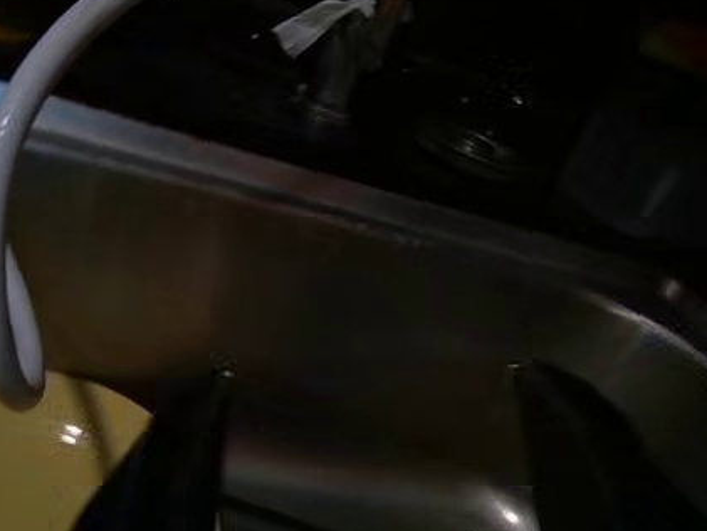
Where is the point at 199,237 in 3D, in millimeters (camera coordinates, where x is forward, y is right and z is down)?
(373, -86, -16)

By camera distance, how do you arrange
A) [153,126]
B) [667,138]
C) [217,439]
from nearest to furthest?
[217,439] < [153,126] < [667,138]

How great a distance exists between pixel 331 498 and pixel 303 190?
0.670 feet

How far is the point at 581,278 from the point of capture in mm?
434

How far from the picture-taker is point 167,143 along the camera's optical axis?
356mm

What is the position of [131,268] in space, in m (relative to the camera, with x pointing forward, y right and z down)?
(0.372, -0.124, 0.001)

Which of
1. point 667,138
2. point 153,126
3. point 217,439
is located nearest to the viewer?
point 217,439

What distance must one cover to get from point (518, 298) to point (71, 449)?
27.6cm

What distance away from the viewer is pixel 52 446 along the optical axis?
36.4cm

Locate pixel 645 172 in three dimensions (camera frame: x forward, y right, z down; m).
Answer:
(0.458, 0.191, -0.061)

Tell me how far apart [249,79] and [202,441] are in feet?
1.218

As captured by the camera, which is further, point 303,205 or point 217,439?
point 303,205

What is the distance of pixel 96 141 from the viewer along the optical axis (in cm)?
34.0

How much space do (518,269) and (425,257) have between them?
59mm

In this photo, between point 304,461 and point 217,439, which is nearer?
point 217,439

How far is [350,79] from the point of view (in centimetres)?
41.0

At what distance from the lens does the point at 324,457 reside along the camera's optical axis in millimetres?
451

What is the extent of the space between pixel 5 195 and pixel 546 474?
165 mm

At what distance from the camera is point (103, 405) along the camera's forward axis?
38.9 cm

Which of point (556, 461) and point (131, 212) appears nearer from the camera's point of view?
point (556, 461)

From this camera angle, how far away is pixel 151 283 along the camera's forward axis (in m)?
0.378

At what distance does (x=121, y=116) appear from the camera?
360 millimetres
